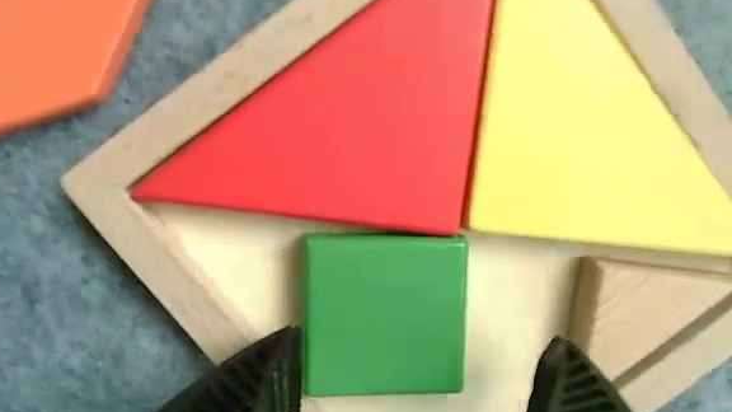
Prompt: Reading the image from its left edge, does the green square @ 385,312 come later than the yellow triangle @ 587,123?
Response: no

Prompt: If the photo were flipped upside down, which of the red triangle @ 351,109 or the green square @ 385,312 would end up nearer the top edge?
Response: the green square

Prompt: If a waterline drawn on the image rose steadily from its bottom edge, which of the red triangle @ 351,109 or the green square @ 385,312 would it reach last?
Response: the red triangle

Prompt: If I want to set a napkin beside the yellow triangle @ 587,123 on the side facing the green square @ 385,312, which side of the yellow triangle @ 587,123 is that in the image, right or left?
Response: left

